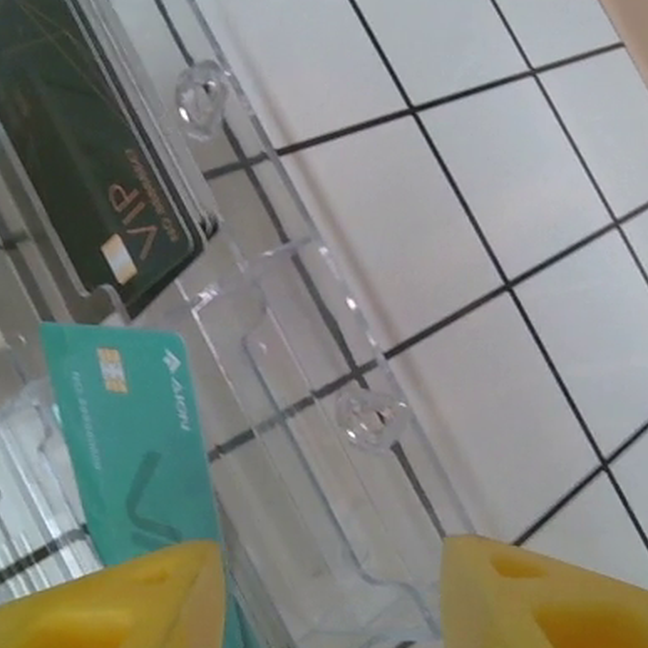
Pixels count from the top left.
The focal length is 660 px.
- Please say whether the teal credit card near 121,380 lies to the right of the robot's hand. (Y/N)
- N
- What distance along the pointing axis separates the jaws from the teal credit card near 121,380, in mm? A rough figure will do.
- about 65 millimetres
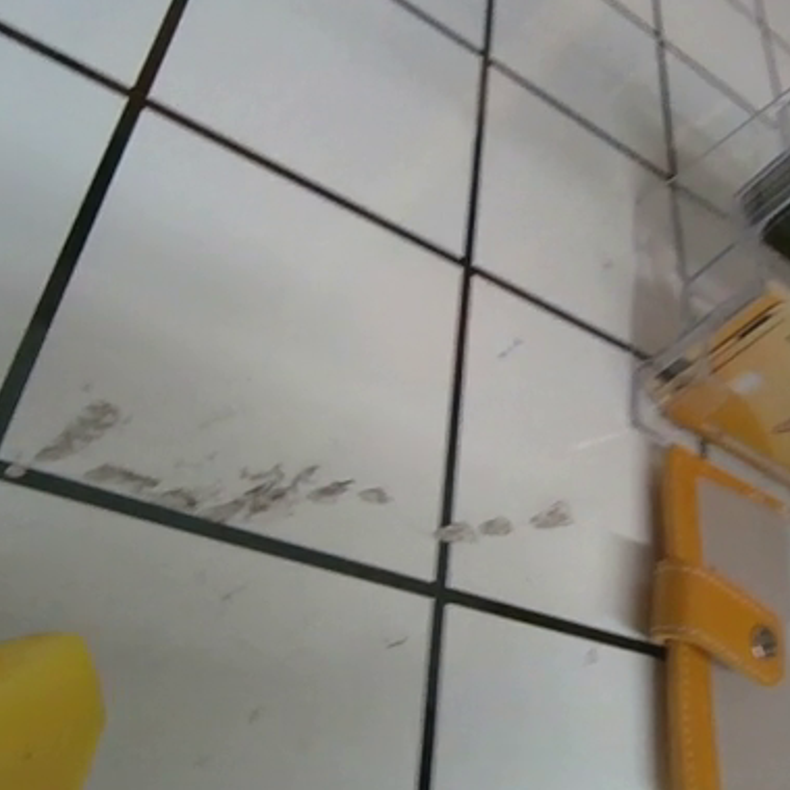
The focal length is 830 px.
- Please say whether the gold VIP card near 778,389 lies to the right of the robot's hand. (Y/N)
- Y
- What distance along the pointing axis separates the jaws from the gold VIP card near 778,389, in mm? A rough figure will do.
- about 165 millimetres
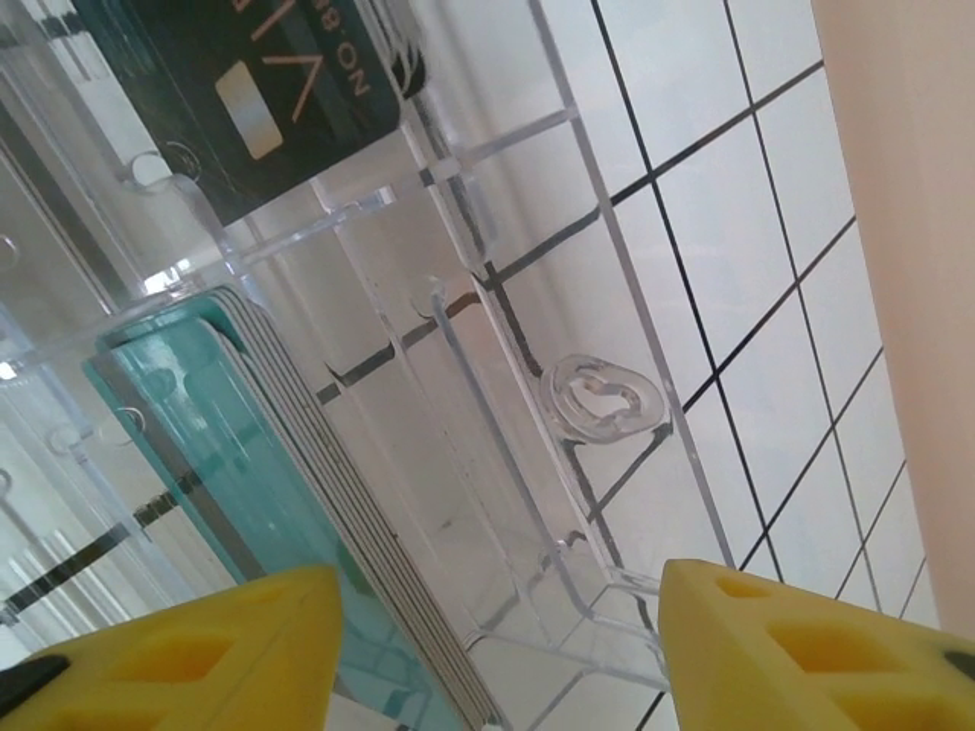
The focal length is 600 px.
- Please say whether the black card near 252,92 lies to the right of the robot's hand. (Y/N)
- N
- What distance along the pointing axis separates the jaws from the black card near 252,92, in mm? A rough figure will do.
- about 15 millimetres
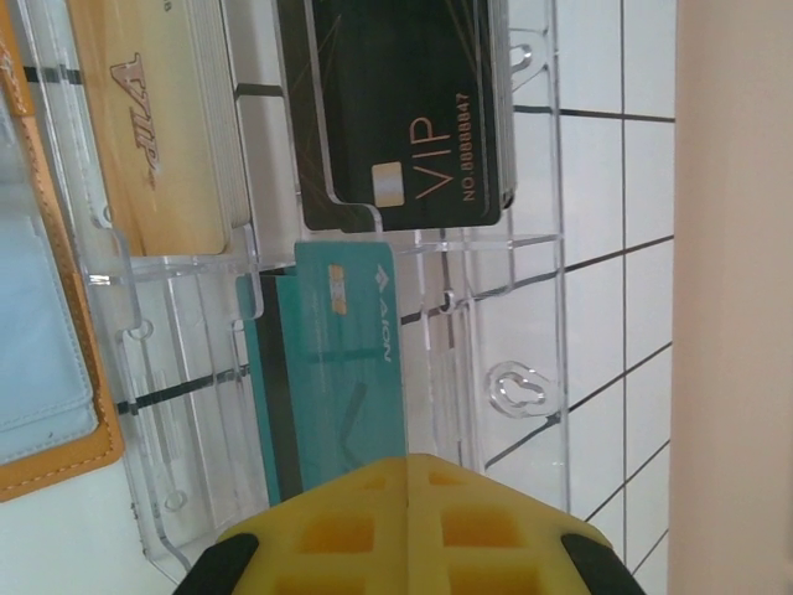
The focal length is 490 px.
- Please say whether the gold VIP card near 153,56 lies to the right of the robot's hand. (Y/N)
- N
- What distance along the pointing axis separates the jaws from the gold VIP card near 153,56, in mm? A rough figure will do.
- about 62 millimetres
